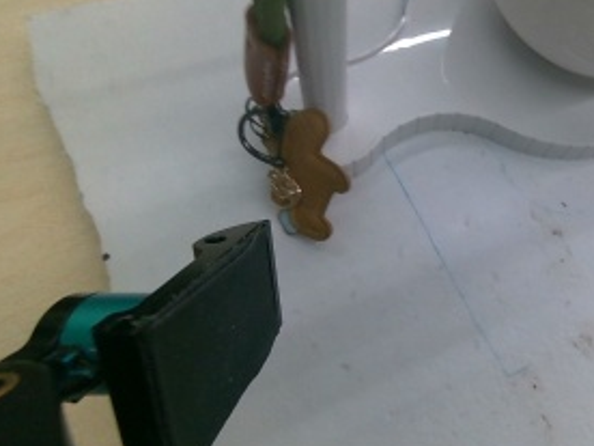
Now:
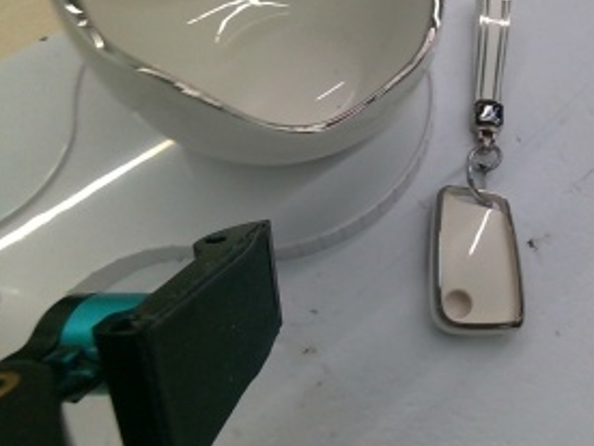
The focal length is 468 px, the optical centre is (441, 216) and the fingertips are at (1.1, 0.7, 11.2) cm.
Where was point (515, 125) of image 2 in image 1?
out of view
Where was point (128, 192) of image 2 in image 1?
[449, 52]
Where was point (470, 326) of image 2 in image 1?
out of view
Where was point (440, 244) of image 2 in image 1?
out of view
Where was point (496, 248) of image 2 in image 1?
out of view
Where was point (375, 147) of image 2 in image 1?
out of view
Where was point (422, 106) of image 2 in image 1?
out of view
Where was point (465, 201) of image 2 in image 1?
out of view
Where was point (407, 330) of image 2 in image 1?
out of view
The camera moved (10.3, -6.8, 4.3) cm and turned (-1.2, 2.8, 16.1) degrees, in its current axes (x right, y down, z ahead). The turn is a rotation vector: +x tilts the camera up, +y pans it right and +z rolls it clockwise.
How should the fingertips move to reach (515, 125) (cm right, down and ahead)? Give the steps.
Match in image 1: out of view, so can't triangulate
Estimated depth ≈ 25.3 cm
Right of the camera = (x - centre x) × depth / focal length = (515 - 441) × 25.3 / 468 = 4.0 cm
Down from the camera = (y - centre y) × depth / focal length = (125 - 216) × 25.3 / 468 = -4.9 cm
From the fingertips = (right, down, depth) - fingertips = (4.0, -4.9, 25.3) - (1.1, 0.7, 11.2) = (2.9, -5.6, 14.1) cm
Between the fingers? no
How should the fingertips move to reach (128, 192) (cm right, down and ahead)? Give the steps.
Match in image 1: (449, 52)
Lens distortion: small
Without the rotation = (449, 52) rotated by (1.2, -2.8, -16.1) degrees = (379, 48)
Disparity in x = 379 - 128 = 251 px
Pixels from centre = 379 - 441 = -62 px
Depth = (focal length × move right - pixels from centre × move ahead) / disparity = (468 × 10.3 - (-62) × 4.3) / 251 = (4820.4 - (-266.6)) / 251 = 5087 / 251 = 20.3 cm
Right of the camera ≈ -13.8 cm
Down from the camera ≈ -1.0 cm
From the fingertips = (right, down, depth) - fingertips = (-13.8, -1.0, 20.3) - (1.1, 0.7, 11.2) = (-14.9, -1.7, 9.1) cm
Between the fingers? no
